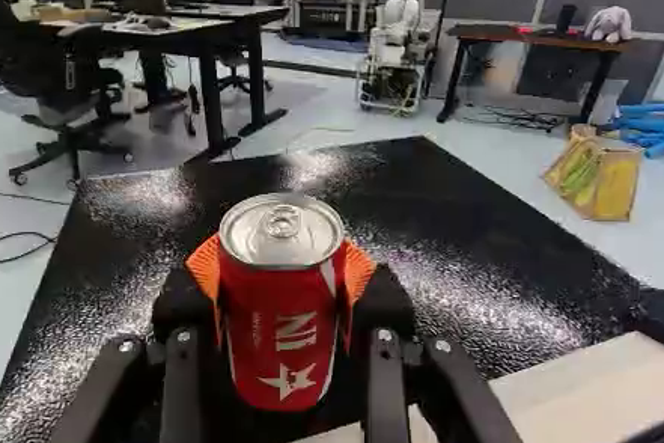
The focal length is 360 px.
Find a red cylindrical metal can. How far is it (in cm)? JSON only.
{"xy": [283, 240], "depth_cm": 15.8}
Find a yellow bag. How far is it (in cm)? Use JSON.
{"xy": [593, 175], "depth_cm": 169.0}
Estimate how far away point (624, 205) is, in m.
1.67
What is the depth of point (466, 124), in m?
2.77
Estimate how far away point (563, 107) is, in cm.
277.8
